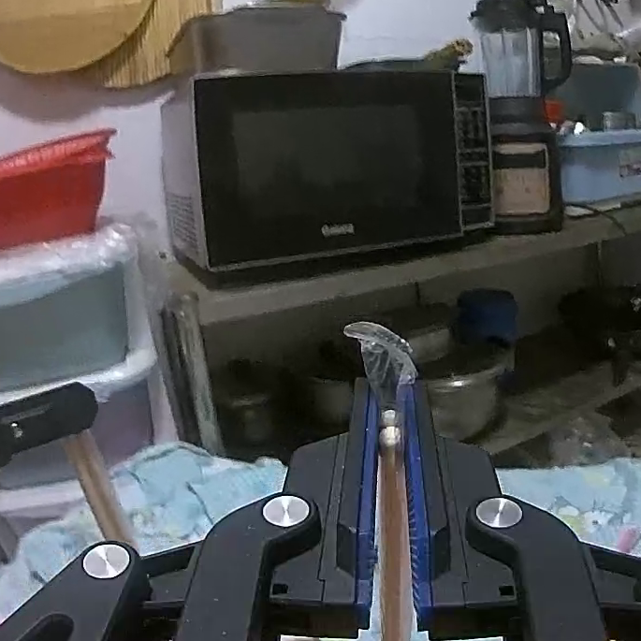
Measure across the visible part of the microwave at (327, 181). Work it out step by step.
Actual size ~ 26.3 cm
Edge pixels: (322, 71), (331, 260)
Apparent size = sqrt((331 - 322)**2 + (260 - 71)**2) = 189 px
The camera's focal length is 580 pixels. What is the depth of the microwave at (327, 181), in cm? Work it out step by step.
Distance = focal length * actual size / apparent size = 580 * 26.3 / 189 = 80.7 cm
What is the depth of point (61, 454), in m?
0.705
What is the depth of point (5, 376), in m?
0.642
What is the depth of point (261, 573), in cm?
6.6
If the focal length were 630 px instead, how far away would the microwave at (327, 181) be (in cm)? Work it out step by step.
Distance = focal length * actual size / apparent size = 630 * 26.3 / 189 = 87.7 cm
